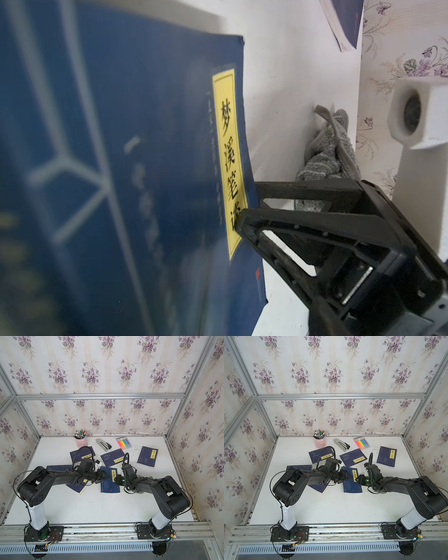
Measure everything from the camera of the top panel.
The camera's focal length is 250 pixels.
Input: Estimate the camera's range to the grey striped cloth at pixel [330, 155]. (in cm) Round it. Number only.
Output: 26
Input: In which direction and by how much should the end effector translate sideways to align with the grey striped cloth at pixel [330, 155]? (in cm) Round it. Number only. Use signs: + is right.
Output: 9
